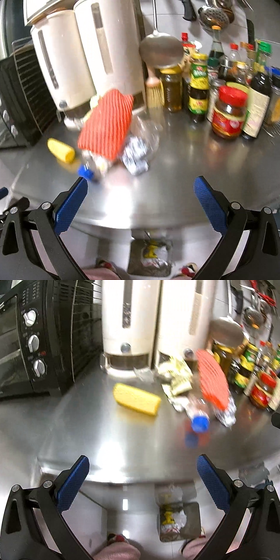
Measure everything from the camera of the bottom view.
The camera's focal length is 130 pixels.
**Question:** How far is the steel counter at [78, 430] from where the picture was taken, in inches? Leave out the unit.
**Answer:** 8.8

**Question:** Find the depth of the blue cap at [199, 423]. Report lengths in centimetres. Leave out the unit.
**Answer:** 20.6

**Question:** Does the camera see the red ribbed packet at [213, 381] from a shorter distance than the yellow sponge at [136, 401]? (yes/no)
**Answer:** yes

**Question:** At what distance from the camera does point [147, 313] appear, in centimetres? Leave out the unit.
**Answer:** 25.6

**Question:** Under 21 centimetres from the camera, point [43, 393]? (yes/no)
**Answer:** no

